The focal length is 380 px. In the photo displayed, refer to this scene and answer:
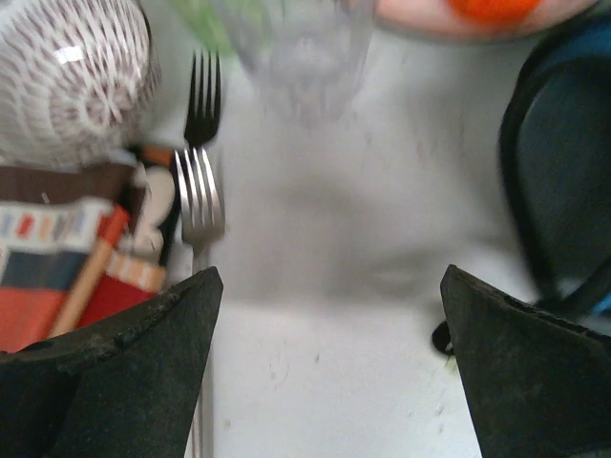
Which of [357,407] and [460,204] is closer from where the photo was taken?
[357,407]

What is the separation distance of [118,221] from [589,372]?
21.7cm

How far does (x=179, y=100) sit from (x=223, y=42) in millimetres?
48

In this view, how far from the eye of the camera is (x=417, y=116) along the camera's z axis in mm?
229

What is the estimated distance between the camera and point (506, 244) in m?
0.202

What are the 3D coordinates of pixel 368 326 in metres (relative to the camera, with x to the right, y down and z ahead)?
(0.034, 0.052, 0.201)

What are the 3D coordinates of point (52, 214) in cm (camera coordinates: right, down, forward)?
(-15.3, -1.0, 22.2)

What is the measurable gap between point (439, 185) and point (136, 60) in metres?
0.193

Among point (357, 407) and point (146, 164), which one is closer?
point (357, 407)

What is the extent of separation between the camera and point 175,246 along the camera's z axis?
225mm

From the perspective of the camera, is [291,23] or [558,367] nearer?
[558,367]

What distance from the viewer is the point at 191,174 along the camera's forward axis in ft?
0.751

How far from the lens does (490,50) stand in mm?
235

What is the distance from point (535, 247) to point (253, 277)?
14.4 cm

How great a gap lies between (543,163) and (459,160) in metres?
0.068

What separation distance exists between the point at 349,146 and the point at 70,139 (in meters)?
0.173

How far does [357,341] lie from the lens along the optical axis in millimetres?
199

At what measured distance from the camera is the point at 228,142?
0.792ft

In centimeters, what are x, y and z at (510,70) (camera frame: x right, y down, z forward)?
(12.6, -10.0, 22.9)

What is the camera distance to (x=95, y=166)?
211 millimetres

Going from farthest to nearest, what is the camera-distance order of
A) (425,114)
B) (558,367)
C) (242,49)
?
(425,114) > (242,49) > (558,367)

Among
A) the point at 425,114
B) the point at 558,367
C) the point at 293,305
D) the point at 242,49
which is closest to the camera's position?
the point at 558,367

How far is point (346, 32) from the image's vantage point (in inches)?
8.49
